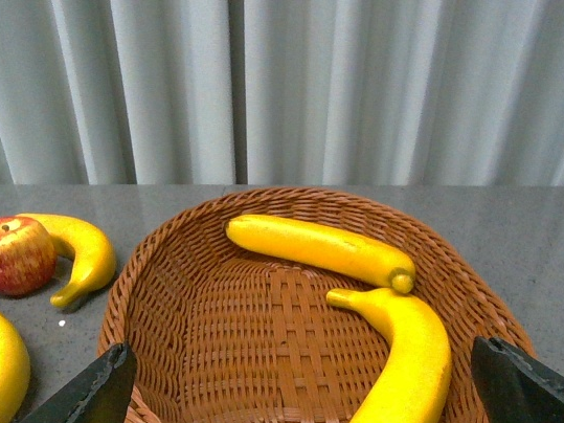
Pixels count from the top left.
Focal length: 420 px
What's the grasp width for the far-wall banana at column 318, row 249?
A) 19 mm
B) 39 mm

B) 39 mm

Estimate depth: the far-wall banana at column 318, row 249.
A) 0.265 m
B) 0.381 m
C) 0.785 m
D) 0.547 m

B) 0.381 m

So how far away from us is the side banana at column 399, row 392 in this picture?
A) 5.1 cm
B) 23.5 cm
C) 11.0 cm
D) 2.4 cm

B) 23.5 cm

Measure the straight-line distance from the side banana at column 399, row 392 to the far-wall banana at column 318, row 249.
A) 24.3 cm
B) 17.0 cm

B) 17.0 cm

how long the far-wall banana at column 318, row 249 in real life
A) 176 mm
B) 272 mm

A) 176 mm

